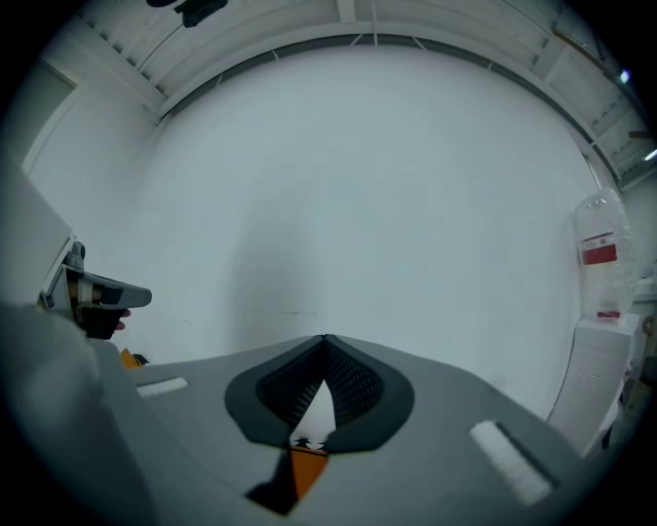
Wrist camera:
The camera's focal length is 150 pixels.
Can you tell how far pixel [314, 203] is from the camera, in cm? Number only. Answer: 33.7
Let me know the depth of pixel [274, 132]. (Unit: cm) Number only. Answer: 38.9
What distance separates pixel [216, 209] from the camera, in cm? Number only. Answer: 37.7
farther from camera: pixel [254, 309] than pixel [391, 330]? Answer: Yep.
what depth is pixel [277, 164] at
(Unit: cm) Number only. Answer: 36.8
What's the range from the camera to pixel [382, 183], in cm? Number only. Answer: 31.8
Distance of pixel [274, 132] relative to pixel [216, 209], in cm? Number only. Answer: 29.9
